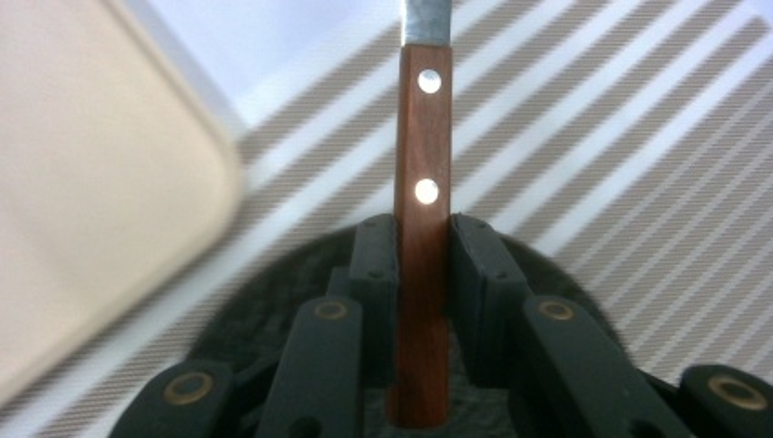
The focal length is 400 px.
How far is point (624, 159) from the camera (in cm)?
20.0
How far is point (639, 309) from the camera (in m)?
0.197
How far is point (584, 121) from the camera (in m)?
0.198
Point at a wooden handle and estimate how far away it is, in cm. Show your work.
Position in the image: (416, 409)
Opposite edges: (398, 236), (447, 237)
Apparent size = √((447 − 398)² + (237 − 236)²) = 49 px
Real size ≈ 1.1 cm
Distance from the camera = focal length × real size / apparent size = 400 × 1.1 / 49 = 9.0 cm
